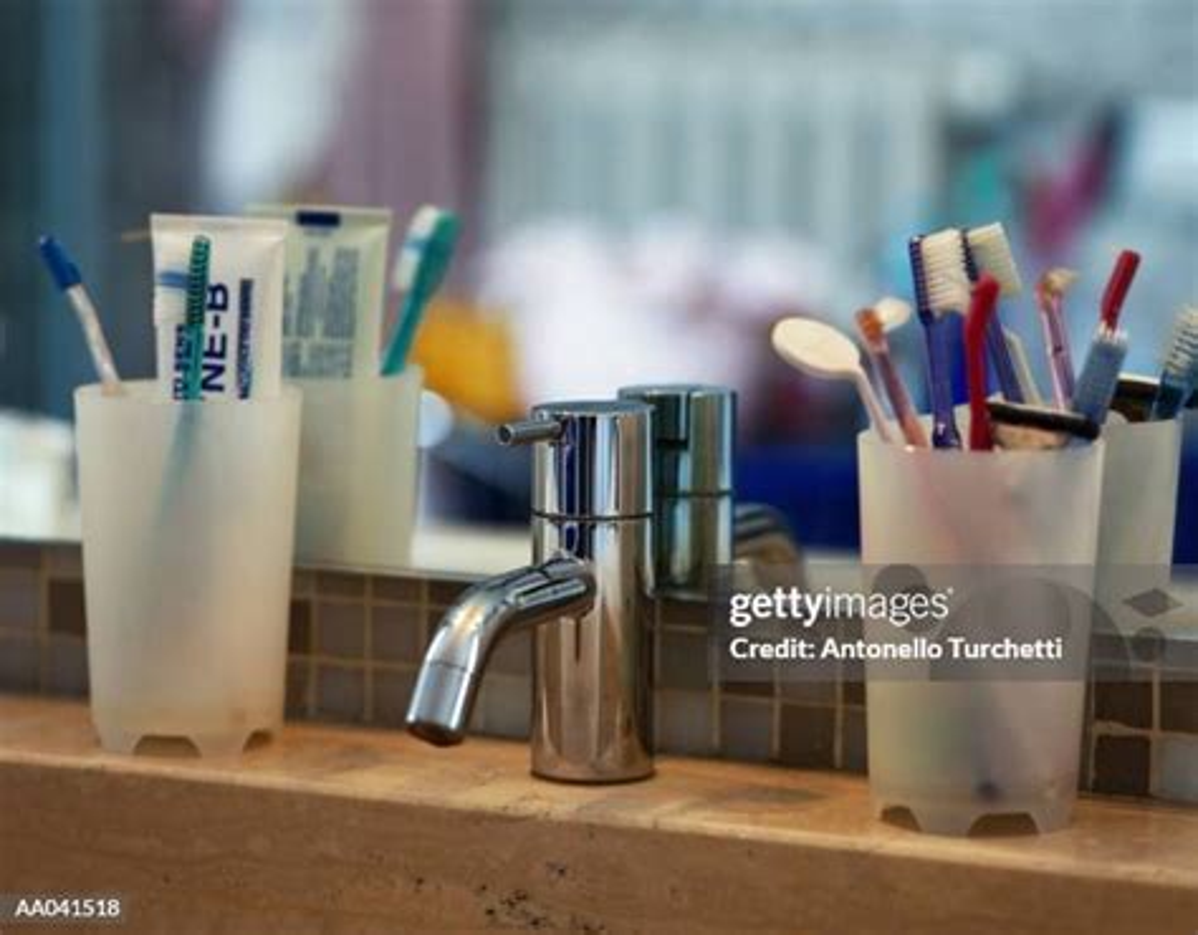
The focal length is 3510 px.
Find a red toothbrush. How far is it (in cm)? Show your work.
Position in the image: (979, 360)
Edge pixels: (976, 451), (981, 274)
Size in pixels = sqrt((981 - 976)^2 + (451 - 274)^2) = 177 px
Actual size: about 4.9 cm
Depth = focal length * actual size / size in pixels = 3510 * 4.9 / 177 = 97.2 cm
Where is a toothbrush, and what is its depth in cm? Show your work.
Position in the image: (933, 312)
Edge pixels: (933, 233), (943, 446)
Size in pixels = sqrt((943 - 933)^2 + (446 - 233)^2) = 213 px
Actual size: about 6.1 cm
Depth = focal length * actual size / size in pixels = 3510 * 6.1 / 213 = 100.5 cm
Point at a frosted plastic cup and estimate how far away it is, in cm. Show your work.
Position in the image: (979, 716)
Edge pixels: (964, 832), (984, 453)
Size in pixels = sqrt((984 - 964)^2 + (832 - 453)^2) = 380 px
Actual size: about 10.8 cm
Depth = focal length * actual size / size in pixels = 3510 * 10.8 / 380 = 99.8 cm
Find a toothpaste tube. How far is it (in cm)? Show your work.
Position in the image: (226, 304)
Edge pixels: (213, 218), (228, 398)
Size in pixels = sqrt((228 - 213)^2 + (398 - 218)^2) = 181 px
Actual size: about 5.5 cm
Depth = focal length * actual size / size in pixels = 3510 * 5.5 / 181 = 106.7 cm
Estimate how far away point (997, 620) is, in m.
0.998
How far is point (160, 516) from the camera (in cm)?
108.4
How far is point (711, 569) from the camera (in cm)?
110.4
